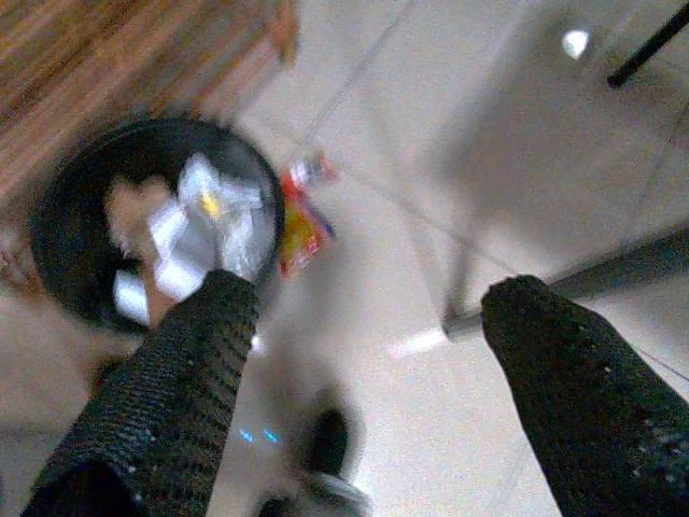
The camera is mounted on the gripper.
Q: Give me the depth of the spot at pixel (560, 453). No need to be exact.
A: 7 centimeters.
Q: Need depth of the spot at pixel (375, 24) from the camera. No need to be exact.
A: 79 centimeters.
Q: At what distance from the camera does the spot at pixel (455, 152) appear? No need to be exact.
A: 75 centimeters.
Q: How far does the spot at pixel (294, 35) lie from the point of view of this shot? No need to be exact.
A: 73 centimeters.
Q: Could you work out the distance between the spot at pixel (560, 453) and the spot at pixel (294, 35)? No need to be exact.
A: 78 centimeters.
Q: Which object has the greater depth, the spot at pixel (178, 285) or the spot at pixel (365, 308)?
A: The spot at pixel (365, 308).
